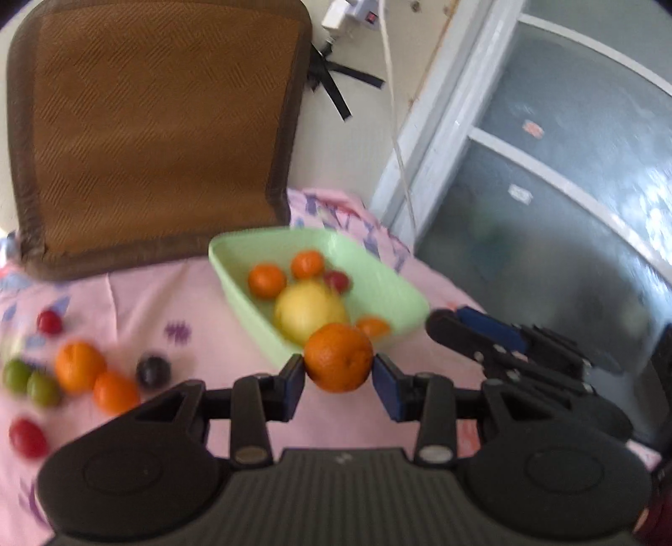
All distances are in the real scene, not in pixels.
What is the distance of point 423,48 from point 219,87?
0.406 m

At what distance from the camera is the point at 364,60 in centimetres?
40.8

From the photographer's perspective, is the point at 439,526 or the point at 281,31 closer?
the point at 439,526

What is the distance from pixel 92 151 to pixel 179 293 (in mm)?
201

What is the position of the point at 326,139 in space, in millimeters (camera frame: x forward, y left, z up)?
(479, 28, 248)

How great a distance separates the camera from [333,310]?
0.244 meters

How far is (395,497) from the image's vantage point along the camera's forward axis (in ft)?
0.153

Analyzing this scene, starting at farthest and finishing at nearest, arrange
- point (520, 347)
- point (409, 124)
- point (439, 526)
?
point (409, 124), point (520, 347), point (439, 526)

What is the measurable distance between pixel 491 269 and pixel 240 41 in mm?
542

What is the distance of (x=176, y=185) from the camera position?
0.338 meters

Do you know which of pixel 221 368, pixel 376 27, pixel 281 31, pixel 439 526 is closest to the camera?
pixel 439 526

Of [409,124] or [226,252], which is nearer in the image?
[226,252]

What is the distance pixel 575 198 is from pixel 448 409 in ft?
1.615

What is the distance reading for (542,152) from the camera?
1.336 ft

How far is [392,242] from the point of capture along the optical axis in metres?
0.544

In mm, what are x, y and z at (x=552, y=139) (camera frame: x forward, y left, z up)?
(388, -347, 247)

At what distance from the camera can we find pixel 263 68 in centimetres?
31.0

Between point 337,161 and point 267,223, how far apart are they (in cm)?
19.4

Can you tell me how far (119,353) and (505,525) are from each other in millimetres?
251

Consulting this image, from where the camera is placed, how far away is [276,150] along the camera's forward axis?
1.333ft

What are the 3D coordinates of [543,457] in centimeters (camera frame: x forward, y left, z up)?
(5.1, -4.4, -3.7)

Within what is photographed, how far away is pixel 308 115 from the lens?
42.3 centimetres

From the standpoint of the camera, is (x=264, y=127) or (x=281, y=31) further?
(x=264, y=127)
